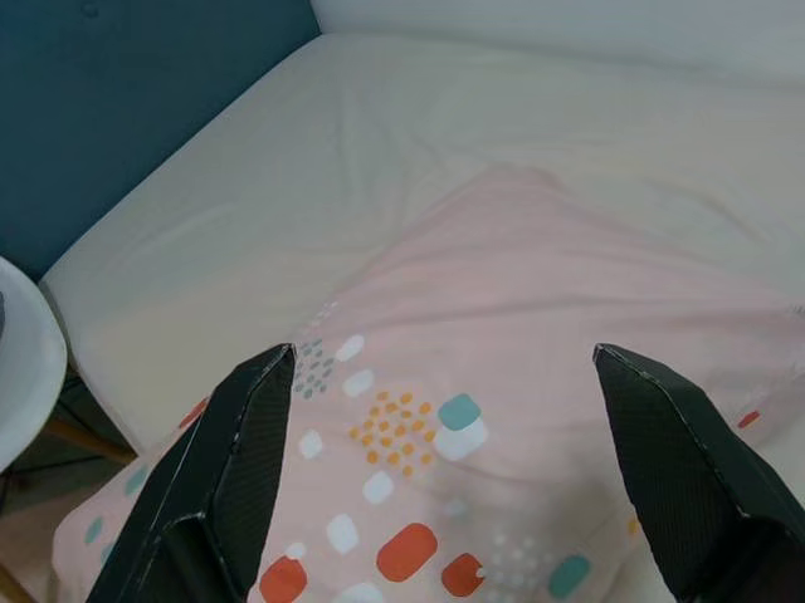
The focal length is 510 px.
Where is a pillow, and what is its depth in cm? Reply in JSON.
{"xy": [450, 467], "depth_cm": 28.4}
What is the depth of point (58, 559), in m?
0.370
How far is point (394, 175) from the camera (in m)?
0.809
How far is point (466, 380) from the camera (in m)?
0.311
